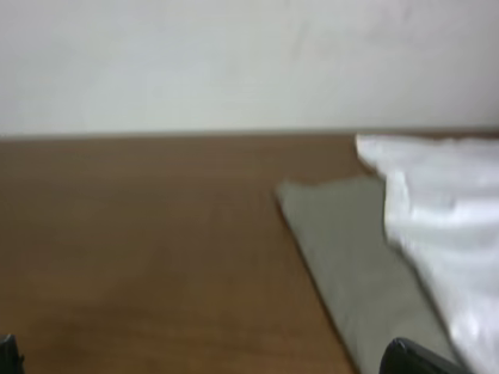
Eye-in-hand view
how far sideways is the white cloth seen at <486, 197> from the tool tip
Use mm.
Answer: Estimate: 275 millimeters right.
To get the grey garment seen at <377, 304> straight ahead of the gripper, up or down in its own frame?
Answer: The gripper should go down.
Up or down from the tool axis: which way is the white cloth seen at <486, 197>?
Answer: Move the gripper down.
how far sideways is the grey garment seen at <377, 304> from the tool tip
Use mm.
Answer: Estimate: 143 millimeters right.
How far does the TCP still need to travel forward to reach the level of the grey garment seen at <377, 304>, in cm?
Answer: Roughly 18.5 centimeters.
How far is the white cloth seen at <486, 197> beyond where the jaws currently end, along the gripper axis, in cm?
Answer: Still 27.5 centimeters.
